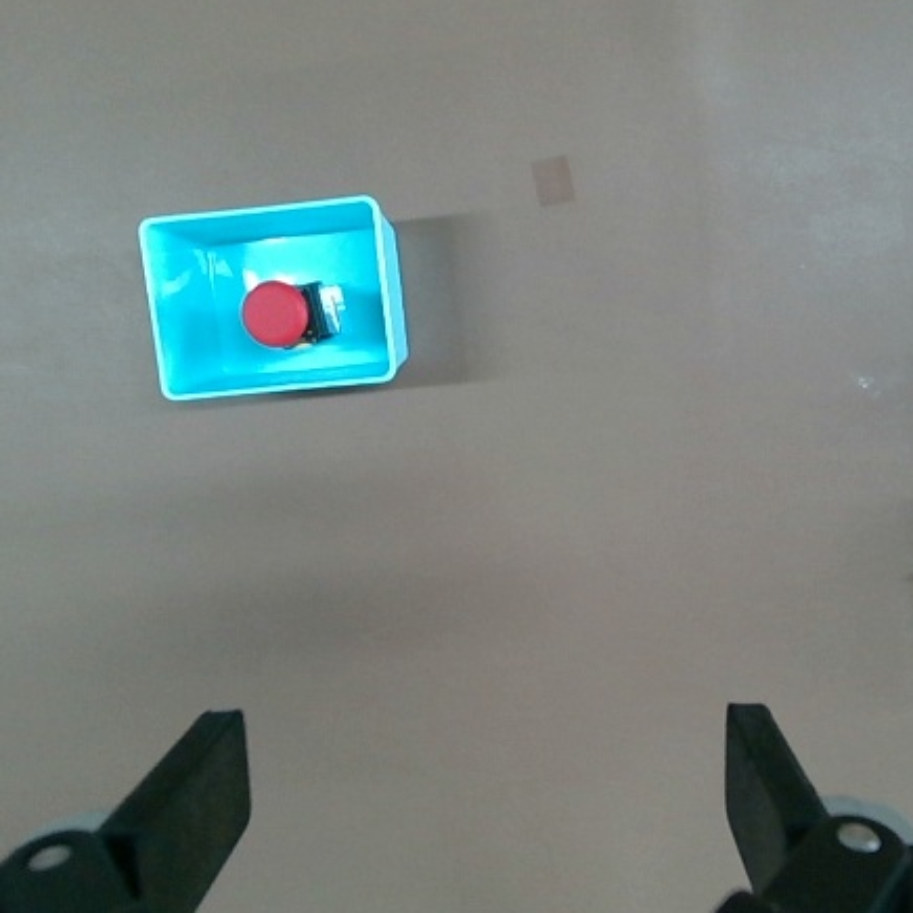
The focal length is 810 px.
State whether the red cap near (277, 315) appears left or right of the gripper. My answer: left.
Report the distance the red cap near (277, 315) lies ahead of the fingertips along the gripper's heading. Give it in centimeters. 31.4 centimeters or so.
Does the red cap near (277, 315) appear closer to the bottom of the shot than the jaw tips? No.
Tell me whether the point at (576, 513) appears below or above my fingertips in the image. In the image, the point at (576, 513) is above the fingertips.
